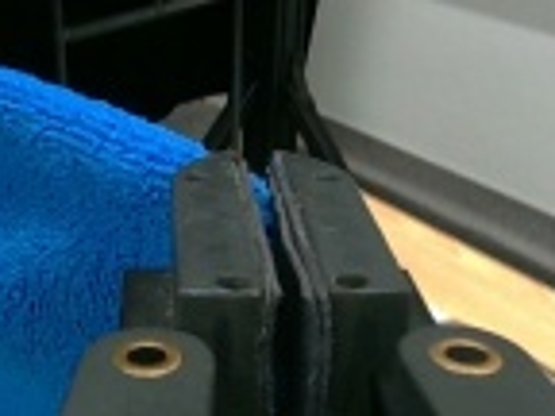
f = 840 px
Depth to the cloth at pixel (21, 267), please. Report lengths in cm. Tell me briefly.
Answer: About 16 cm.
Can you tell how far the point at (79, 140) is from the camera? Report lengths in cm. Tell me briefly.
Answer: Maybe 15 cm.
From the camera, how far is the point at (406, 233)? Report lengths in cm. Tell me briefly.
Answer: Roughly 61 cm.
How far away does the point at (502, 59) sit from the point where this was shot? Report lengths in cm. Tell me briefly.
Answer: Close to 153 cm.
